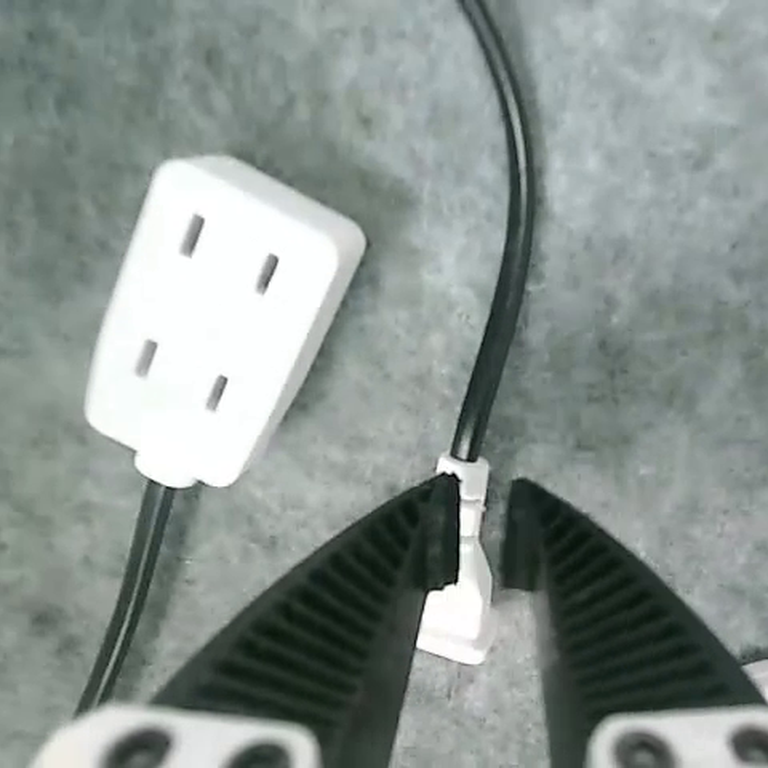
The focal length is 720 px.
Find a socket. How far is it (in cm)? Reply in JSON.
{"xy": [213, 319], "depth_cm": 12.3}
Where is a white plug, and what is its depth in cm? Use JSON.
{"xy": [456, 621], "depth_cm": 15.1}
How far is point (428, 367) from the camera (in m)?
0.144
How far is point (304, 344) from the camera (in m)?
0.126
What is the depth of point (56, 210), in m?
0.137
